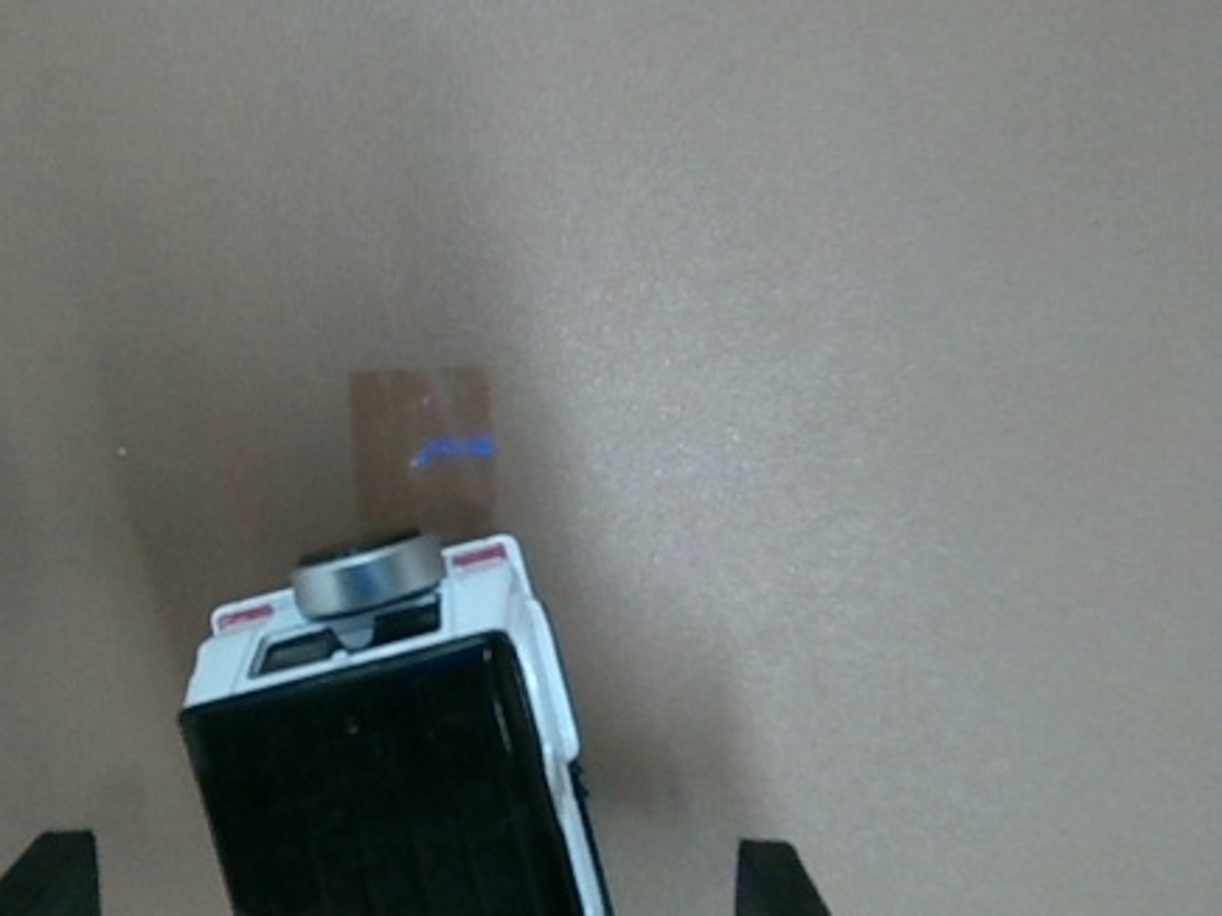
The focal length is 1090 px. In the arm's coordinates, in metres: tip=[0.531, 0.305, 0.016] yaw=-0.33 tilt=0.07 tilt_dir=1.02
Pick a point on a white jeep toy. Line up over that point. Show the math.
White jeep toy: pixel (422, 875)
Going straight down, the gripper lands at: (427, 866)
Offset right in the image ≈ 0.000 m
Offset up in the image ≈ 0.012 m
Image right, in the arm's axes = (cos(yaw), sin(yaw)) = (cos(-0.33), sin(-0.33)) = (0.946, -0.324)
Image up, in the arm's axes = (-sin(yaw), cos(yaw)) = (0.324, 0.946)
Move = offset right · image right + offset up · image up = 0.000 · (0.946, -0.324) + 0.012 · (0.324, 0.946) = (0.004, 0.011) m
New position = tip + move = (0.531, 0.305) + (0.004, 0.011) = (0.535, 0.316) m
Distance to move = √(0.004² + 0.011²) = 0.012 m
Lined up before the move (within 0.02 m)? 0.012 < 0.02, so yes
